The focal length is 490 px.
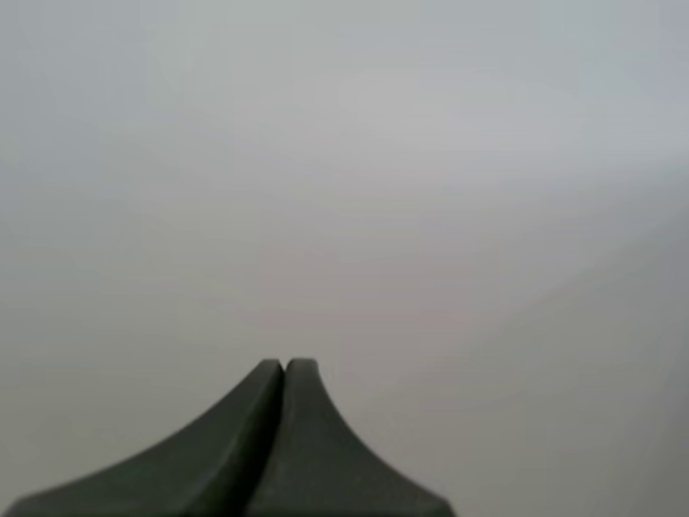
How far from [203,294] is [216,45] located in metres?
0.240

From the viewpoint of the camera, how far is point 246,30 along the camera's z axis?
0.462 meters

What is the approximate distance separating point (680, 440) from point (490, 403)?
0.191m

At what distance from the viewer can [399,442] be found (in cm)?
45.9

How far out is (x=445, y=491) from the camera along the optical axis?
46.1cm

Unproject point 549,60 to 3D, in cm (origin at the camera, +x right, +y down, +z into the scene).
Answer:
(20.3, -19.6, 47.4)

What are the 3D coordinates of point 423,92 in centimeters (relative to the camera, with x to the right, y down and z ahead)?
(7.7, -16.2, 46.8)

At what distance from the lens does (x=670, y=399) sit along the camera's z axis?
1.541 ft

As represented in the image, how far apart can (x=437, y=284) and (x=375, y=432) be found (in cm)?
15.1

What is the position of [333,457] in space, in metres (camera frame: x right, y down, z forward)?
(-0.002, 0.028, 0.069)

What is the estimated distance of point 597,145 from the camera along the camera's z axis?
18.66 inches

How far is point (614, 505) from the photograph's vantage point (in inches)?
18.36

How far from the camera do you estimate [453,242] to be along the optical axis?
18.21 inches

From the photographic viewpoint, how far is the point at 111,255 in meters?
0.454

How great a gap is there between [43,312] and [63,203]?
10.4cm

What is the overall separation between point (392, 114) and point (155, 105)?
22.7 centimetres

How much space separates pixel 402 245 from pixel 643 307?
24.4 cm

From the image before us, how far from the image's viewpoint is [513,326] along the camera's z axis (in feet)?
1.522
